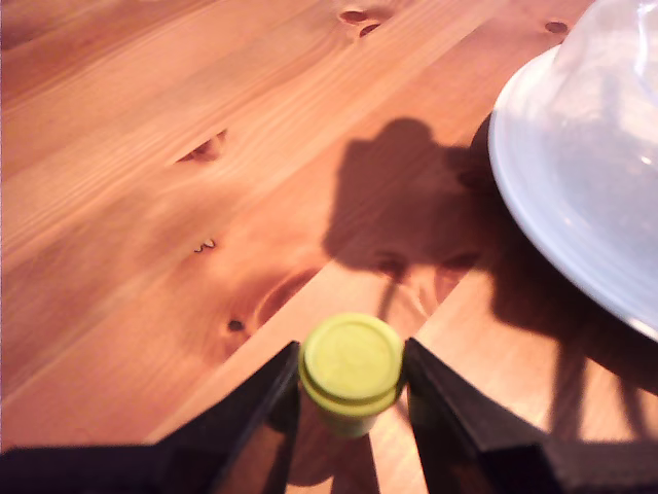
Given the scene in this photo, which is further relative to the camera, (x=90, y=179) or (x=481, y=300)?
(x=90, y=179)

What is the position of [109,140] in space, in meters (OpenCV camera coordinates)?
(-0.115, -0.058, 0.234)

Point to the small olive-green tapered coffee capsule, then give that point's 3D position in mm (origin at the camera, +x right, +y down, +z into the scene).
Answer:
[350, 372], at (3, 30, 120)

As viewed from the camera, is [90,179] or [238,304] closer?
[238,304]

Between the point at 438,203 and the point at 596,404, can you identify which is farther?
the point at 438,203

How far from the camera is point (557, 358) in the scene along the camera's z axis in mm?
178

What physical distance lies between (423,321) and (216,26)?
229 millimetres

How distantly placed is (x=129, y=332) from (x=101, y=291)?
2.3 centimetres

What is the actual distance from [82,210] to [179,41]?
0.433ft

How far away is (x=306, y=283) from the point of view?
193 millimetres

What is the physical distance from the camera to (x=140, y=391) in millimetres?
166

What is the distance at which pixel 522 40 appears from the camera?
29.5cm

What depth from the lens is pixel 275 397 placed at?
0.328ft

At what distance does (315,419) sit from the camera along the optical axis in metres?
0.16

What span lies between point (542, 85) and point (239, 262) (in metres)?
0.18

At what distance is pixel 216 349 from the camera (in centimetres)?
17.5

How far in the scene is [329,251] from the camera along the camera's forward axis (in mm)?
202

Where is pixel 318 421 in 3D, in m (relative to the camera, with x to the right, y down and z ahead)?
(-0.008, 0.058, 0.163)
